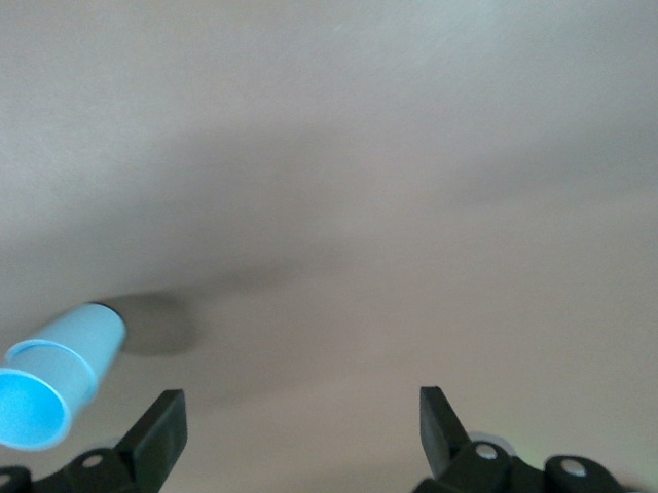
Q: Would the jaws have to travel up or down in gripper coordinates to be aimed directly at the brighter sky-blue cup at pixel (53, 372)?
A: It's down in the gripper's frame.
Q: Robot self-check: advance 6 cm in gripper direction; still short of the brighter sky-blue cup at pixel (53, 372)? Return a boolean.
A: True
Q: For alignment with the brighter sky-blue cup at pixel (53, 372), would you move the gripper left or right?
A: Should be left.
